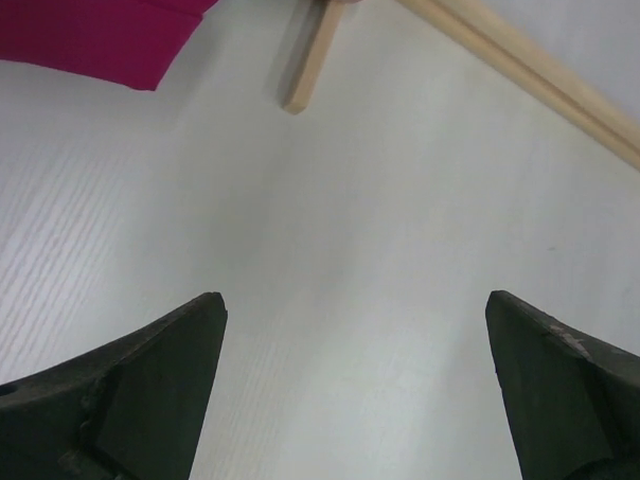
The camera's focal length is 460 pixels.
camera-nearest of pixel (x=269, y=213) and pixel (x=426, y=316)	Pixel (x=269, y=213)
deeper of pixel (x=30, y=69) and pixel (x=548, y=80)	Pixel (x=548, y=80)
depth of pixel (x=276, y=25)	34.5 centimeters
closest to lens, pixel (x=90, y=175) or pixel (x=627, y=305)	Pixel (x=90, y=175)
